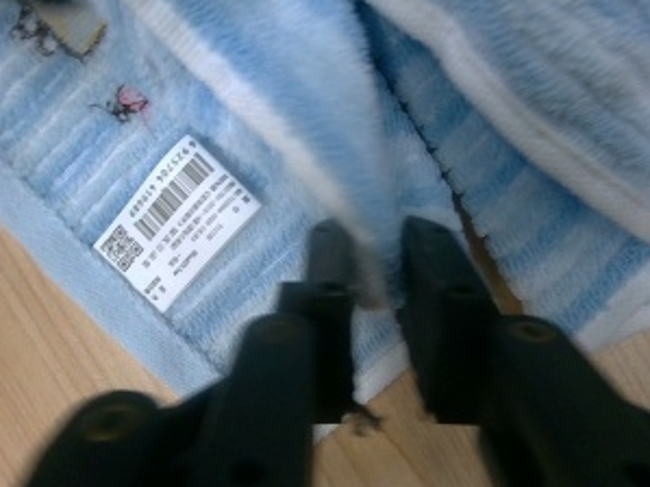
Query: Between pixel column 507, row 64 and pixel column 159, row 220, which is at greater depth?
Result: pixel column 159, row 220
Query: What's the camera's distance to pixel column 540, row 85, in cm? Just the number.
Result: 9.8
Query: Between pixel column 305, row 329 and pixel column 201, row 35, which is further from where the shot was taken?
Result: pixel column 201, row 35
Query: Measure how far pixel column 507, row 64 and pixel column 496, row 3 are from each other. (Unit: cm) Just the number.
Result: 1.2
